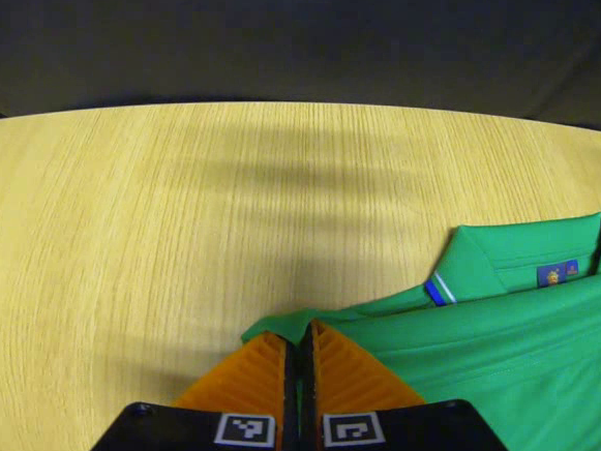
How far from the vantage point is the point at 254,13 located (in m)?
0.156

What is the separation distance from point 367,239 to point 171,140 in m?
0.188

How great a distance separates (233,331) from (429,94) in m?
0.239

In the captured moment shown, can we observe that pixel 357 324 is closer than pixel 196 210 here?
Yes

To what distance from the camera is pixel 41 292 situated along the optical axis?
0.198m

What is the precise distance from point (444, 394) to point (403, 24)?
0.864 feet

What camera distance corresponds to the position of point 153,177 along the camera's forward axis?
24.7 centimetres

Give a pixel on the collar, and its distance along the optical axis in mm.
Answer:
(526, 252), 212 mm

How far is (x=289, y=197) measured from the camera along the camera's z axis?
24.1cm

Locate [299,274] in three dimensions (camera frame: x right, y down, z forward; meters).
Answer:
(-0.001, 0.037, 0.215)

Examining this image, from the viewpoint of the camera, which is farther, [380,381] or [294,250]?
[294,250]

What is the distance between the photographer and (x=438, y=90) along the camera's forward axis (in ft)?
0.713

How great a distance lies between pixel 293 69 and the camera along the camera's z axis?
0.204 metres

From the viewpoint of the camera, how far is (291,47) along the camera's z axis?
18.3 centimetres

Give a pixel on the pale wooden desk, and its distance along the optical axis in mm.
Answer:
(143, 247), 220 mm

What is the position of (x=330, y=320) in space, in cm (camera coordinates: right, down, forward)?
(1.8, 6.7, 19.7)

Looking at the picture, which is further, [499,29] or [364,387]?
[499,29]

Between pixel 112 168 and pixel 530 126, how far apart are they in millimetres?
427

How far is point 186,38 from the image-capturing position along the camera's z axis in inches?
6.76
